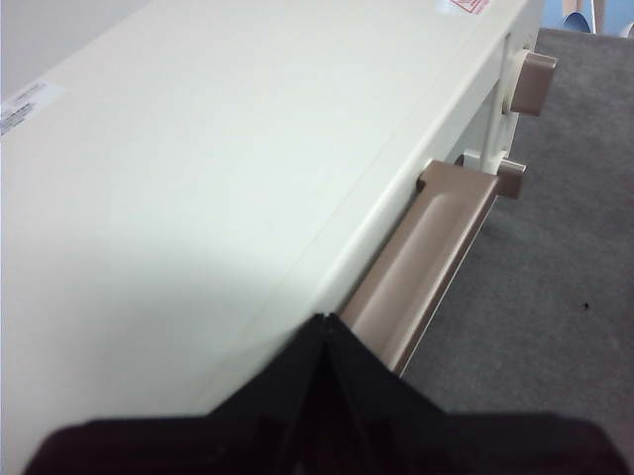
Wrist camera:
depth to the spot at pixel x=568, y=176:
16 in
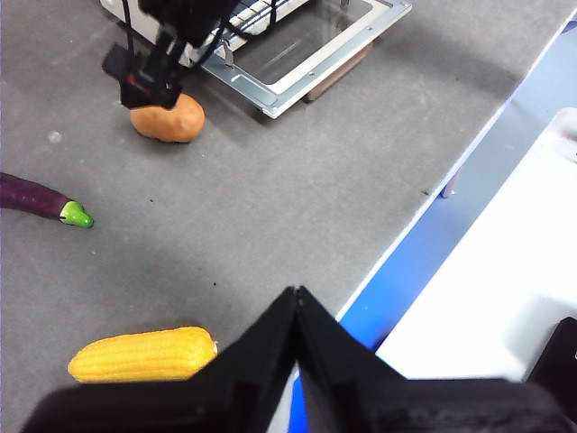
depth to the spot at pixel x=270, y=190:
20 in
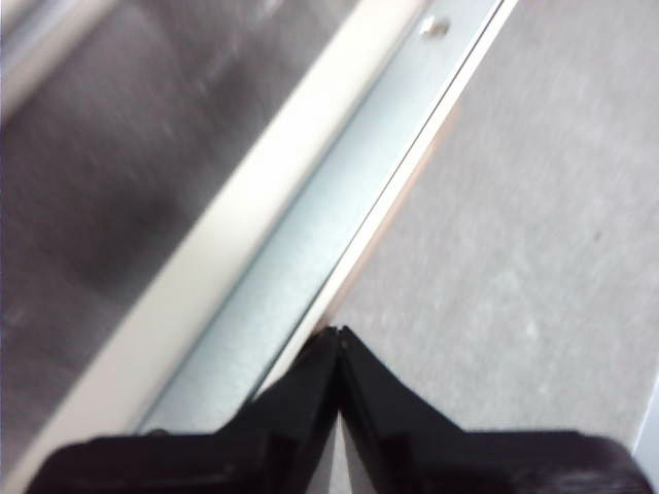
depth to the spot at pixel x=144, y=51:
8 in
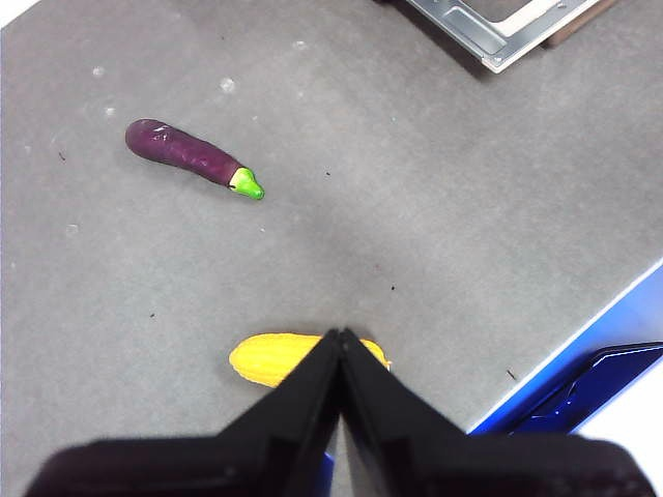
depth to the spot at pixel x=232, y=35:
22 in
